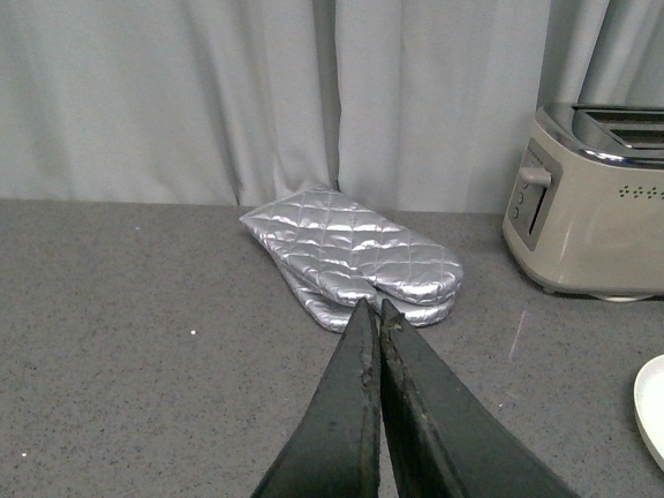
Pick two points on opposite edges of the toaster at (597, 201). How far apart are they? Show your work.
Real span ≈ 23.0 cm
Opposite edges: (597, 105), (597, 296)
Span in pixels = 296 − 105 = 191 px
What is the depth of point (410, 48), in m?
0.568
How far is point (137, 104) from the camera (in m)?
0.613
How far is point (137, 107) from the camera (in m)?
0.617
